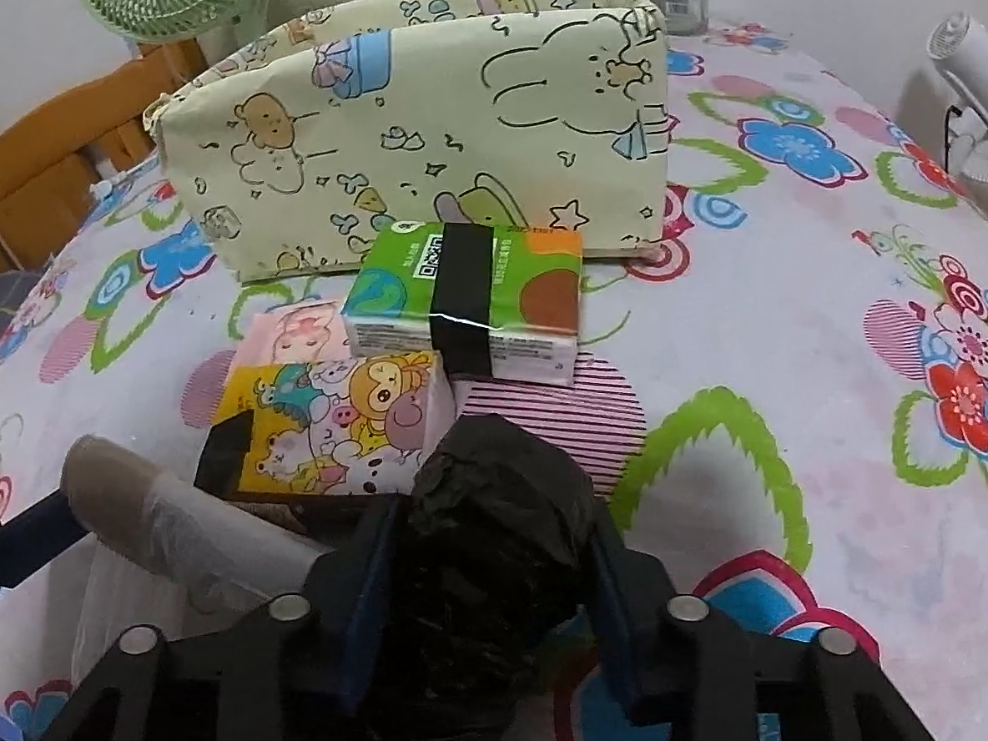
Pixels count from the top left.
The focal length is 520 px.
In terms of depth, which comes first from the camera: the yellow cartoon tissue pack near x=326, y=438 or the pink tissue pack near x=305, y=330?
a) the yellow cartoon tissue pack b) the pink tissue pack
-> a
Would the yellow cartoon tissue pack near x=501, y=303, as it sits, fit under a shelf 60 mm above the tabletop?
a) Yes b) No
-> a
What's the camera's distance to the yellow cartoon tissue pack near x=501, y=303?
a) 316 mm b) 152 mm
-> b
